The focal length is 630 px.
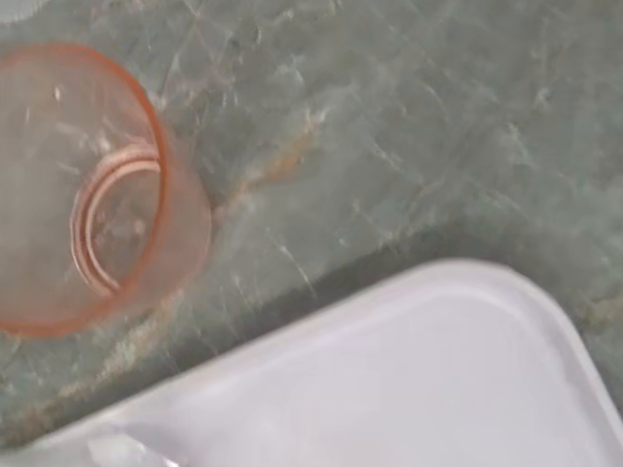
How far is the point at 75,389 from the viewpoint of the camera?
0.230 m

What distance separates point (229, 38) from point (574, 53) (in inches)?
4.49

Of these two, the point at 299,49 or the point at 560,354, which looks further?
the point at 299,49

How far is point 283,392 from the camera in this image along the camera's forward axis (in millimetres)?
218

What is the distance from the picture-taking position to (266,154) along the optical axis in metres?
0.233

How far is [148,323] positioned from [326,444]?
76 millimetres

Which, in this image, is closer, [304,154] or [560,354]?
[560,354]

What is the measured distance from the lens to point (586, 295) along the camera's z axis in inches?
8.46

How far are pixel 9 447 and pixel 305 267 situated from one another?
13.6 cm

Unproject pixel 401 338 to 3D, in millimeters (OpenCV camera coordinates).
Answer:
(27, 33, 215)

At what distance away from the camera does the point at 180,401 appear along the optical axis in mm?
220

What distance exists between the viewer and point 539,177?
0.725 feet

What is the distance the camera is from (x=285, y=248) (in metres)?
0.228

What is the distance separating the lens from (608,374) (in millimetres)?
212

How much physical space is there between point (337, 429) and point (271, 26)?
0.137 metres

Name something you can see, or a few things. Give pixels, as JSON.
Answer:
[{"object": "pink glass", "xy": [59, 183]}]

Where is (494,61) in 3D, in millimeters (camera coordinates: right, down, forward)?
(56, -52, 228)
